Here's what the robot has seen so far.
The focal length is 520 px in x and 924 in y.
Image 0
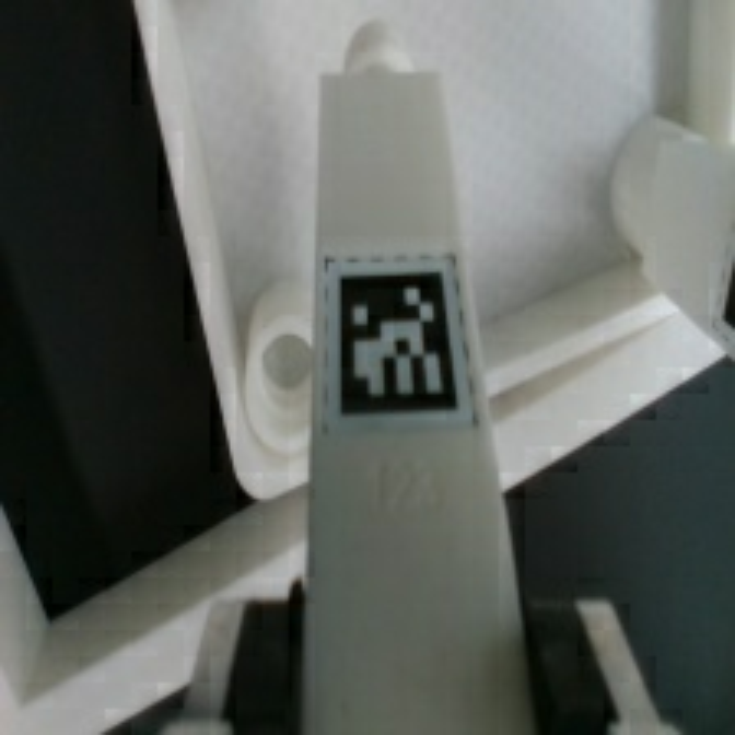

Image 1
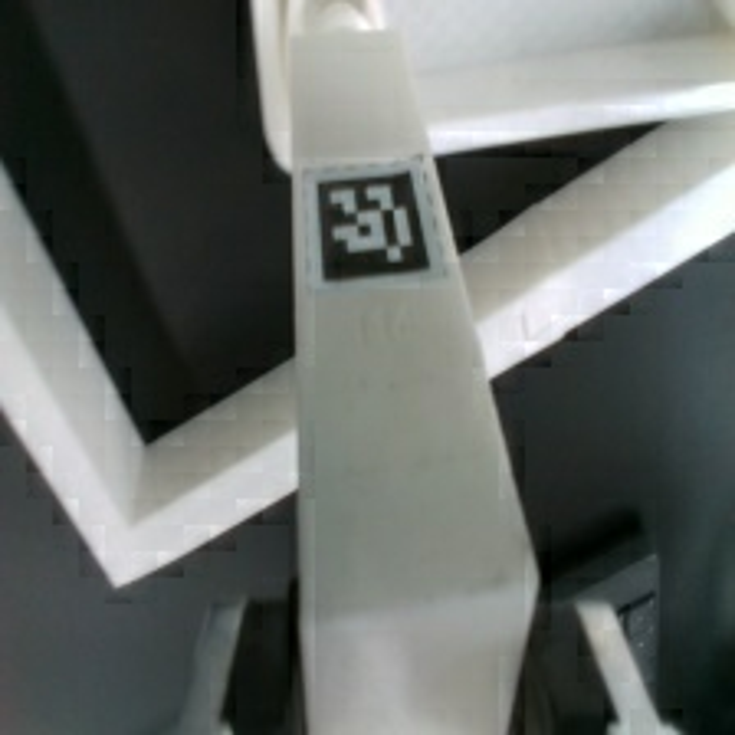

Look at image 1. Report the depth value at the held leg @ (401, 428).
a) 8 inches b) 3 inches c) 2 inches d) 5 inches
b
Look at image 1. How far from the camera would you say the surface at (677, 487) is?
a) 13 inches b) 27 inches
a
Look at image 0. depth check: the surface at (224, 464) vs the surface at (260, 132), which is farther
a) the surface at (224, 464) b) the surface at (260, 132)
a
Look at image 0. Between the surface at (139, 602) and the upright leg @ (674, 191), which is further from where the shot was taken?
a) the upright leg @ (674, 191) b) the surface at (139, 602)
b
